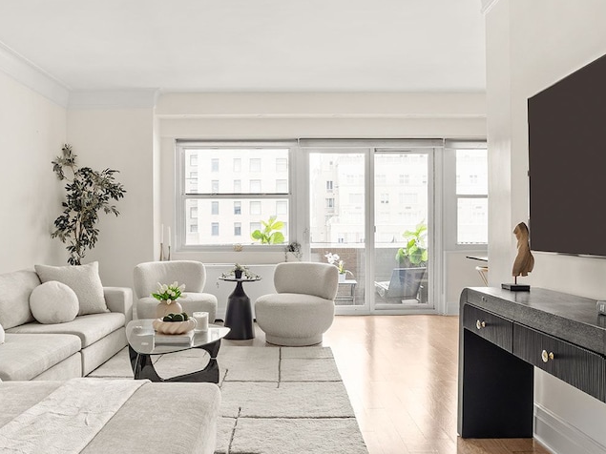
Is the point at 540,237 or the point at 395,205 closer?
the point at 540,237

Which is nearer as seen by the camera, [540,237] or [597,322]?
[597,322]

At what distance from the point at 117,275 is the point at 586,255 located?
5461mm

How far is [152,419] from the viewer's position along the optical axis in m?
2.20

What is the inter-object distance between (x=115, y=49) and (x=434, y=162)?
13.5ft

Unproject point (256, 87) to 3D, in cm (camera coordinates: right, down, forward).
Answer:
(-52, -156, 691)

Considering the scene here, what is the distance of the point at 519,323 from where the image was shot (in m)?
2.47

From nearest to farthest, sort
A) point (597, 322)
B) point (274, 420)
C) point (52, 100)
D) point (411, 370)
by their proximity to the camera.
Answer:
point (597, 322)
point (274, 420)
point (411, 370)
point (52, 100)

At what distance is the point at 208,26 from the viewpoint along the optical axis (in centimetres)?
482

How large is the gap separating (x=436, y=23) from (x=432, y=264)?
367 centimetres

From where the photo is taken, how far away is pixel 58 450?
1874 mm

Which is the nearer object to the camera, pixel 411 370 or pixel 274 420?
pixel 274 420

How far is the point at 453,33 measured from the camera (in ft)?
16.5

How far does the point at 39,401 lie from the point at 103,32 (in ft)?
11.2

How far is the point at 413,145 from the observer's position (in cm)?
769

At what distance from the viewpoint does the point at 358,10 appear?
177 inches

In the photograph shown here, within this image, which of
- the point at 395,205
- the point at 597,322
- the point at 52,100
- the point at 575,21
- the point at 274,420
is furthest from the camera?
the point at 395,205

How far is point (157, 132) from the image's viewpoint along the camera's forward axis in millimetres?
7394

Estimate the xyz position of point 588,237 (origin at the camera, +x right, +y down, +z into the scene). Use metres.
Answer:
(1.22, 0.04, 2.61)

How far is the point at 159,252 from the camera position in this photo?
737 cm

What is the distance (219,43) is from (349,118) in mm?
2589

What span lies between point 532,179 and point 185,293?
3.84 metres

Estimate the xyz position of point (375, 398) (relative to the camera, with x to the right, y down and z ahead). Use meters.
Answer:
(0.47, 1.12, 3.97)
